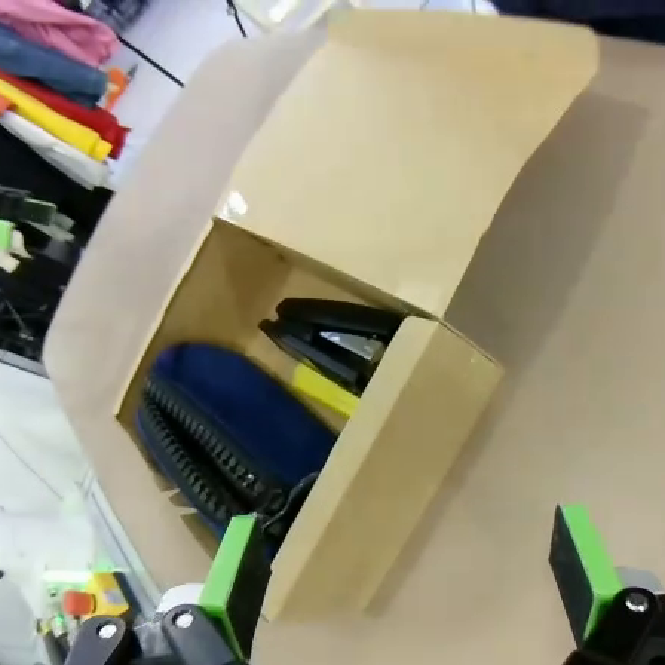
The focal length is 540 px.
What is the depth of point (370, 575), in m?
0.31
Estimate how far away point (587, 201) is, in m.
0.32
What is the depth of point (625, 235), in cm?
29.9
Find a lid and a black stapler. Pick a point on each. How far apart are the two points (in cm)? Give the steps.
Lid: at (377, 169), depth ≈ 30.6 cm
Black stapler: at (337, 337), depth ≈ 36.4 cm
Difference across the image ≈ 10.1 cm
Depth difference = 36.4 − 30.6 = 5.8 cm
Distance = √(difference across the image² + depth difference²) = √(10.1² + 5.8²) = 11.6 cm
